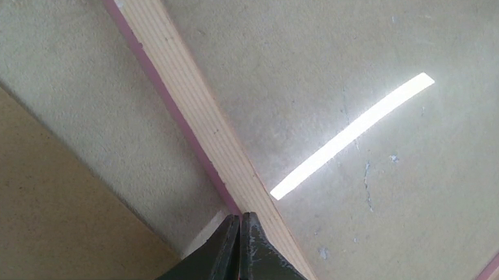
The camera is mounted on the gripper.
The brown backing board at 18,219 lies to the gripper's left.
